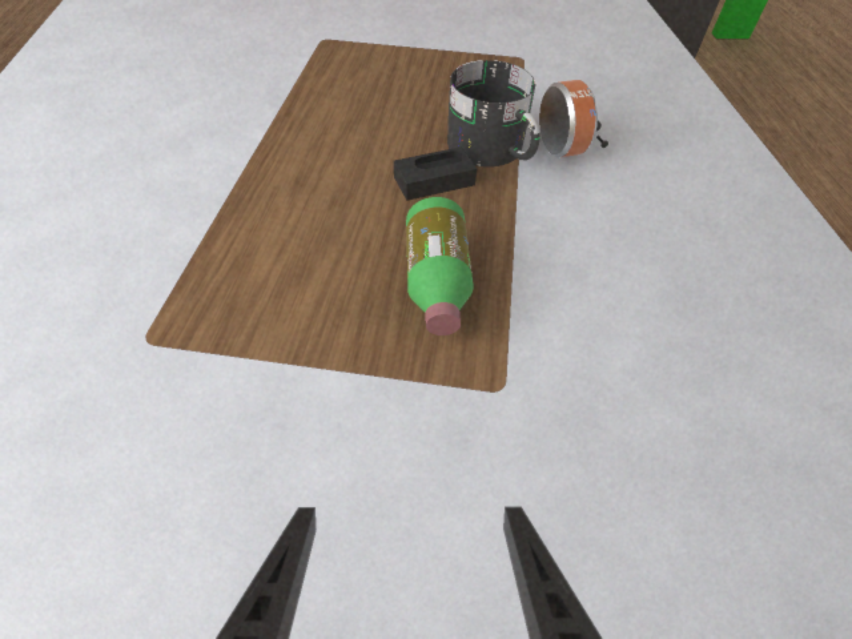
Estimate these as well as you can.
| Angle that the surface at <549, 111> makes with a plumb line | 0° |
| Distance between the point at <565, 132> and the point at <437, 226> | 236 mm |
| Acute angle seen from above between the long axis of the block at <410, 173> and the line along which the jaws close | 20° |
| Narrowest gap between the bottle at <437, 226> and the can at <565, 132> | 179 mm |
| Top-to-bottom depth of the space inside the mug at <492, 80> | 79 mm |
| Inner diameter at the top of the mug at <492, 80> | 96 mm |
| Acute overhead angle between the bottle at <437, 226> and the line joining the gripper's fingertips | 88° |
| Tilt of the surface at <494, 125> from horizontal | 89° |
